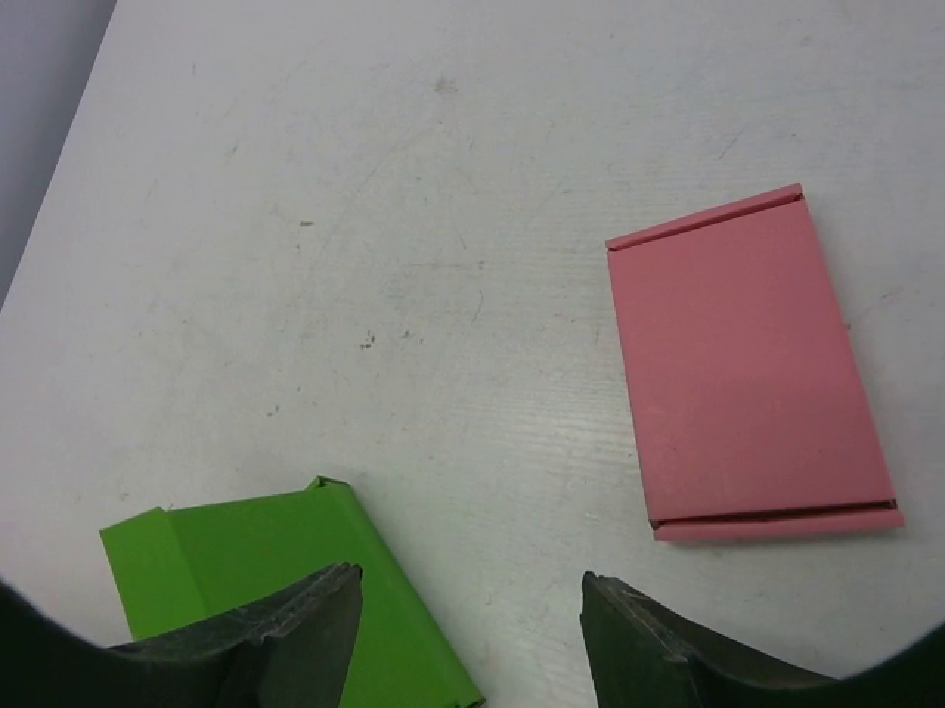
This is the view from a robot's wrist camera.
* **object length the smooth pink box:** 12.8 centimeters.
* **estimated width of the smooth pink box:** 7.8 centimeters.
* **the smooth pink box z-depth:** 20.8 centimeters.
